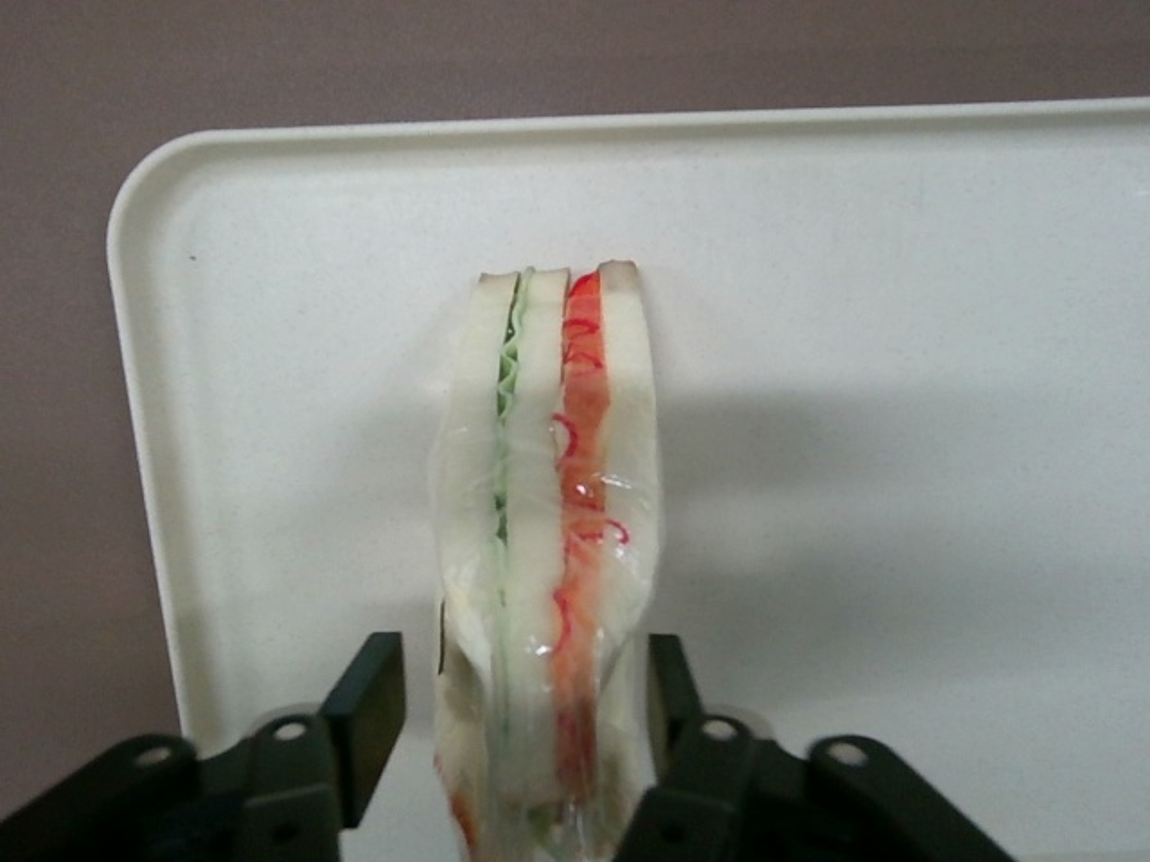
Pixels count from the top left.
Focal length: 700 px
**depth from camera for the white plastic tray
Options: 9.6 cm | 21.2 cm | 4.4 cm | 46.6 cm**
21.2 cm

